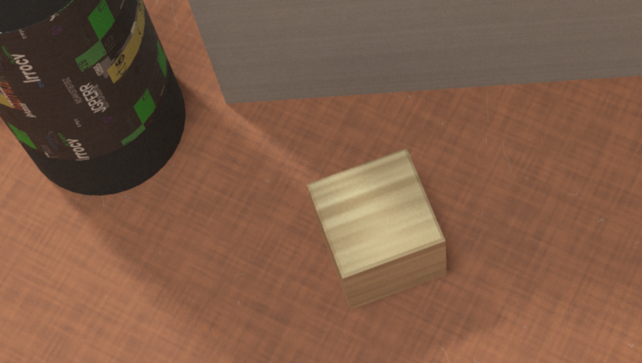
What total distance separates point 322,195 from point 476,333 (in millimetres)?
89

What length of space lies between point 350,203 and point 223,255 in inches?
2.93

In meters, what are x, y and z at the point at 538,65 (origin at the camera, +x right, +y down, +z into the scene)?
(0.097, -0.052, 0.589)

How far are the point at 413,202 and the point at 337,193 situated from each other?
32 mm

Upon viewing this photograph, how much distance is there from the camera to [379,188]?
1.782 ft

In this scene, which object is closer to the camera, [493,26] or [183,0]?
[493,26]

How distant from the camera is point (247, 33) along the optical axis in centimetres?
55.6

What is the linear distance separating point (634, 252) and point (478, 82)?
4.10 inches

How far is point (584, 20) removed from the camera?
21.76 inches

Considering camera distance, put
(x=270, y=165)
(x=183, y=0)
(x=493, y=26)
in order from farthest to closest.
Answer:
(x=183, y=0) > (x=270, y=165) > (x=493, y=26)

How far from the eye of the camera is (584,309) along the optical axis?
56.0cm

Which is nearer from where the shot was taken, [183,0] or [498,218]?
[498,218]

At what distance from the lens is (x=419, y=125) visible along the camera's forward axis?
0.601 metres

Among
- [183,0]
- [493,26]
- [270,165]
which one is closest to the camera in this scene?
[493,26]

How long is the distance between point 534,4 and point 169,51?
0.183 meters

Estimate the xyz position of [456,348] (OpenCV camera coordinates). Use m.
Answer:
(0.057, 0.071, 0.559)

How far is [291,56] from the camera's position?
0.575m

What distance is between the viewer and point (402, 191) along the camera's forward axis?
0.542 metres

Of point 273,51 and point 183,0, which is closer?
point 273,51

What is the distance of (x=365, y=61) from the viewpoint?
581 millimetres

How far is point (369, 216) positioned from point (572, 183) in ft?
0.335

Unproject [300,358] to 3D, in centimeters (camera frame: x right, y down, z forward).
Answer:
(-0.9, 7.5, 56.4)

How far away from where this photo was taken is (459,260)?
0.574 meters
